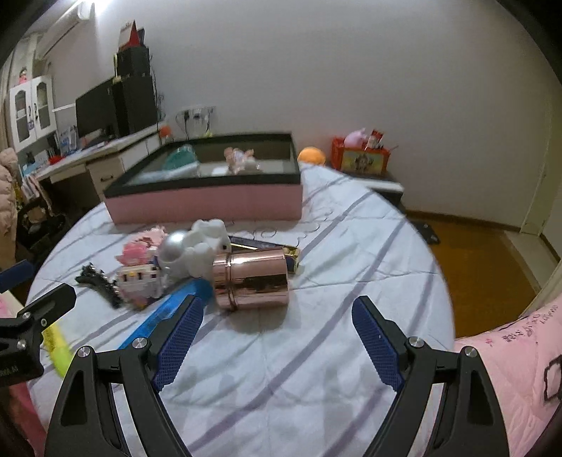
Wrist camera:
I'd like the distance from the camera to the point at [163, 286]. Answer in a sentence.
The camera is separated from the point at [163, 286] by 0.175 metres.
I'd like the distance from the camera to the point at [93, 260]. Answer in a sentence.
The camera is separated from the point at [93, 260] by 0.196 metres.
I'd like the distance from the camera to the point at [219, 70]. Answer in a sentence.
The camera is separated from the point at [219, 70] by 1.041 metres.
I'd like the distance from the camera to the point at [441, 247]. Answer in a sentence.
The camera is separated from the point at [441, 247] by 1.267 metres.
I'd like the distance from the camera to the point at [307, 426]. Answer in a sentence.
The camera is separated from the point at [307, 426] by 0.087 metres.
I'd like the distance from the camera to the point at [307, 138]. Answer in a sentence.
The camera is separated from the point at [307, 138] by 1.296 metres.
